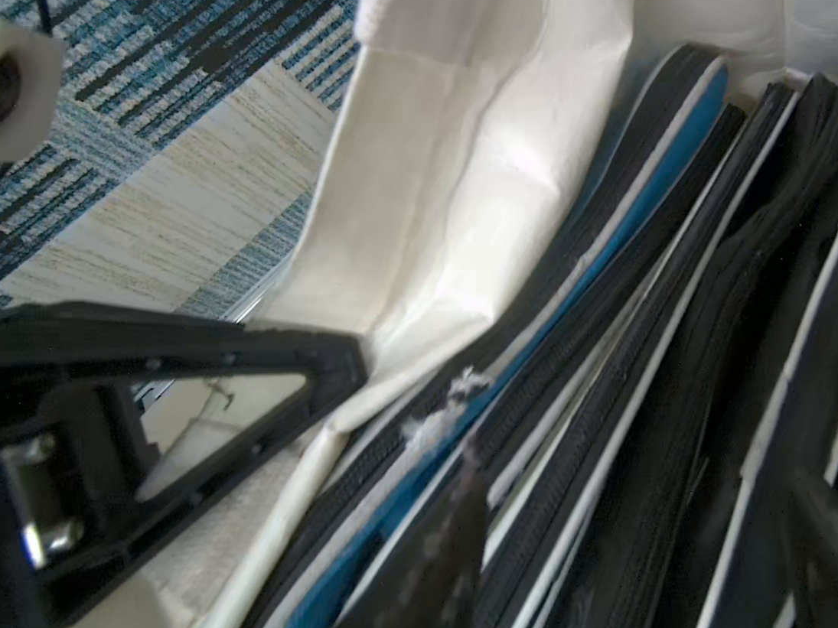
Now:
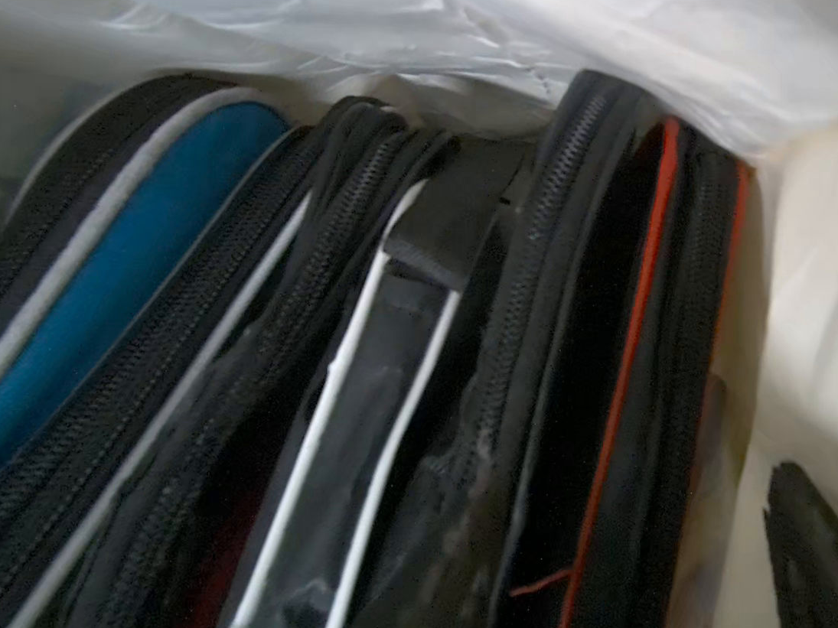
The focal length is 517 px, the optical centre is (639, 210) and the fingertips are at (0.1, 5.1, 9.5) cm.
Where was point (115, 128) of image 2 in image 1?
[676, 74]
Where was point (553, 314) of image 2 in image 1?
out of view
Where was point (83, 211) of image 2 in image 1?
[664, 127]
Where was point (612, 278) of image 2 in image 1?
out of view
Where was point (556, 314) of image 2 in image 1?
out of view
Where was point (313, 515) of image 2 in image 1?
[837, 311]
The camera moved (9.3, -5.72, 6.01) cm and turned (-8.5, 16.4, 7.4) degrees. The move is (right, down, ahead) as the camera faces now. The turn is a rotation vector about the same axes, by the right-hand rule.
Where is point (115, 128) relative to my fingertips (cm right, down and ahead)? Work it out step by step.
Match in image 1: (676, 74)
Lens distortion: small
Corrected for the turn = (676, 74) rotated by (8.5, -16.4, -7.4) degrees = (499, -11)
Disparity in x = 499 − 115 = 384 px
Pixels from centre = 499 − 639 = -140 px
Depth = (focal length × move right − pixels from centre × move ahead) / disparity = (517 × 9.3 − (-140) × 6.01) / 384 = (4808.1 − (-841.4)) / 384 = 5649.5 / 384 = 14.7 cm
Right of the camera = (x − centre x) × depth / focal length = (115 − 639) × 14.7 / 517 = -14.9 cm
Down from the camera = (y − centre y) × depth / focal length = (128 − 210) × 14.7 / 517 = -2.3 cm
Offset = (right, down, depth) − fingertips = (-14.9, -2.3, 14.7) − (0.1, 5.1, 9.5) = (-15.0, -7.4, 5.2) cm
Between the fingers? no
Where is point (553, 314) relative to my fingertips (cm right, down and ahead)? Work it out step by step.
Match in image 1: out of view, so can't triangulate
Estimated depth ≈ 12.4 cm
Right of the camera ≈ -2.0 cm
Down from the camera ≈ 2.3 cm
Offset = (right, down, depth) − fingertips = (-2.0, 2.3, 12.4) − (0.1, 5.1, 9.5) = (-2.1, -2.8, 2.9) cm
Between the fingers? no
